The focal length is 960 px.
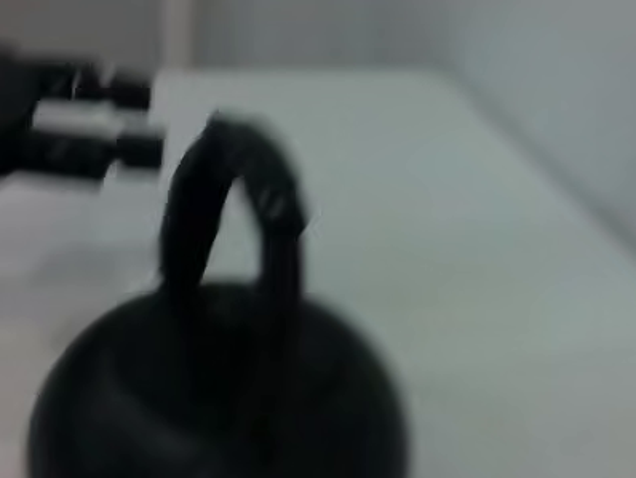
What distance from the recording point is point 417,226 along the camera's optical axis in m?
0.587

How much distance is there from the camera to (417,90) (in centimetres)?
77.1

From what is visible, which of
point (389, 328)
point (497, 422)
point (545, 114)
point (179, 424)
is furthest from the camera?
point (545, 114)

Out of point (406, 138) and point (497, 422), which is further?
point (406, 138)

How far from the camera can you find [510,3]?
658 mm

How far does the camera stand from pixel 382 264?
1.795 feet

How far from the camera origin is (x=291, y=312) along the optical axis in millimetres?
286

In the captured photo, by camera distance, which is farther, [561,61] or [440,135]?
[440,135]

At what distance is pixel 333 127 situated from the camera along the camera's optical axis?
69.9 centimetres

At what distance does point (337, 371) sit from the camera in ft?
1.058

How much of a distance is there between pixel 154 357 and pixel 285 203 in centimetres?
7.5

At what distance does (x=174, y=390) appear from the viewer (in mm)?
304

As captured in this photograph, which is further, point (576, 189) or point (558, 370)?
point (576, 189)

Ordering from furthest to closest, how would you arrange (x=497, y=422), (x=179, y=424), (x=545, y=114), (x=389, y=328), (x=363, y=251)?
(x=545, y=114)
(x=363, y=251)
(x=389, y=328)
(x=497, y=422)
(x=179, y=424)

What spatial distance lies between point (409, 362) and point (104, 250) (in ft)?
0.594

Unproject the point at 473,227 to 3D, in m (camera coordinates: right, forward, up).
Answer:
(0.096, 0.591, 0.007)

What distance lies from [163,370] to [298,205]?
0.242ft

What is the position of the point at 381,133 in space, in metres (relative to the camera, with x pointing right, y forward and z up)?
(0.045, 0.695, 0.076)

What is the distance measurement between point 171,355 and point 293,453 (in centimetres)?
5.3

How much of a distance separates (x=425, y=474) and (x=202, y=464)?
0.492ft

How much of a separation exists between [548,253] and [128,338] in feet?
1.049

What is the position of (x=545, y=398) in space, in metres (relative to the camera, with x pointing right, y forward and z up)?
(0.109, 0.457, -0.077)

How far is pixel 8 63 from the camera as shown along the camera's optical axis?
0.424 meters
